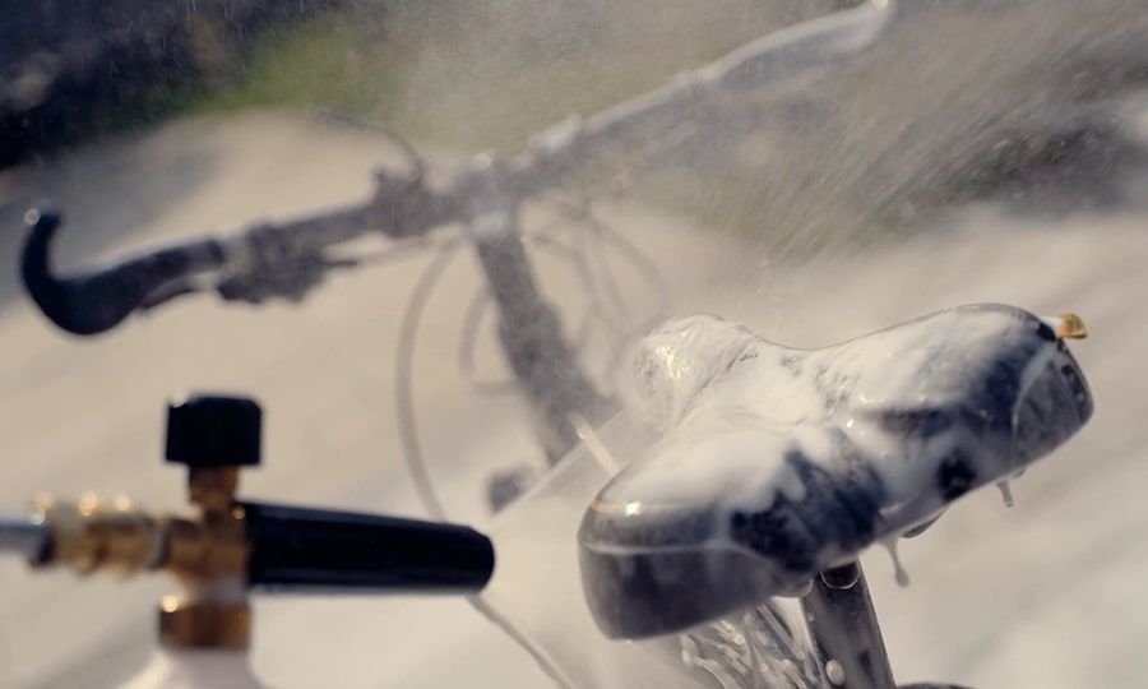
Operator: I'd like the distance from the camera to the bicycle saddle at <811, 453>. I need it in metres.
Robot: 0.726 metres
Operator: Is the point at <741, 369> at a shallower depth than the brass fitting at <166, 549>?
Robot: no
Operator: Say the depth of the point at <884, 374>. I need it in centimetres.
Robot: 74.0 centimetres
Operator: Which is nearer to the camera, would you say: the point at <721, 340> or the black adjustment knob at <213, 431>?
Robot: the black adjustment knob at <213, 431>
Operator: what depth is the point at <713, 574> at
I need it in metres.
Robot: 0.704 metres
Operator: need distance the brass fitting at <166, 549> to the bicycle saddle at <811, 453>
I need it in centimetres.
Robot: 24.3 centimetres
